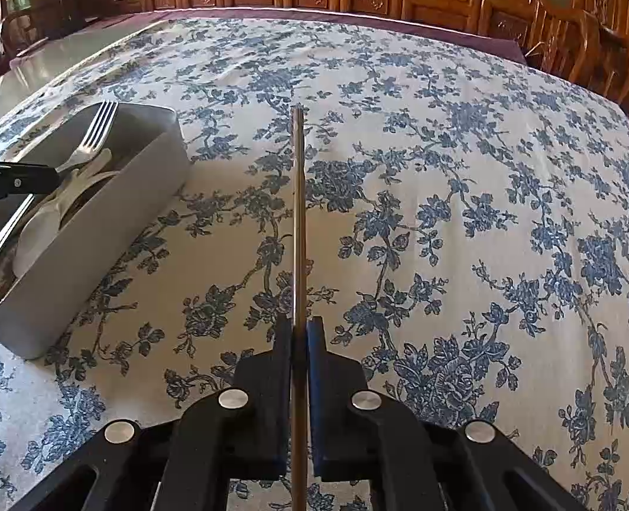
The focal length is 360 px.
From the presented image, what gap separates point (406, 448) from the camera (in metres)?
0.065

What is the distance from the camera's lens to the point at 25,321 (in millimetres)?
153

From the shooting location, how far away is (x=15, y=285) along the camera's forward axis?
5.57 inches

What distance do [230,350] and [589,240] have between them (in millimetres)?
287

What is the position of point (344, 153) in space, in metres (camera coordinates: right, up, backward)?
(0.026, 0.087, -0.301)

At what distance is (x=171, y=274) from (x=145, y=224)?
0.166 feet

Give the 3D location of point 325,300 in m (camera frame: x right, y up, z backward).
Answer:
(0.006, -0.026, -0.209)

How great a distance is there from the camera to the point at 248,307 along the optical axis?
205 mm

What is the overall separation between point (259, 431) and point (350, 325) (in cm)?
12.8

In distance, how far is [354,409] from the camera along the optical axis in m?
0.079

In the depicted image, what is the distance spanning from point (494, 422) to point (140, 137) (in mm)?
336

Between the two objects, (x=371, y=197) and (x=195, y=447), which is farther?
(x=371, y=197)

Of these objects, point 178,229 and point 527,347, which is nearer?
point 527,347

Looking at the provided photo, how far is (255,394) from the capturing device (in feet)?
0.279

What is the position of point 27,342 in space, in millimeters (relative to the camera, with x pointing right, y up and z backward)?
(-167, -54, -160)

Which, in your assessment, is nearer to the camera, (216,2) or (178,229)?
(178,229)

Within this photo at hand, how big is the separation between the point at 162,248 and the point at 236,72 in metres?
0.295

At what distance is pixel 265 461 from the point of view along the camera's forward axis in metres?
0.067

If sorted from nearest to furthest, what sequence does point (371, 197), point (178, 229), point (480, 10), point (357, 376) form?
point (357, 376) → point (178, 229) → point (371, 197) → point (480, 10)

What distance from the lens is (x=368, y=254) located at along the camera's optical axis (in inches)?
9.06

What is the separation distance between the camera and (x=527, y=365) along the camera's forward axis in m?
0.180

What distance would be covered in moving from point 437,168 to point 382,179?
0.180 feet

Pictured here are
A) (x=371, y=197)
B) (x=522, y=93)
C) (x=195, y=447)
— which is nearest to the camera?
(x=195, y=447)
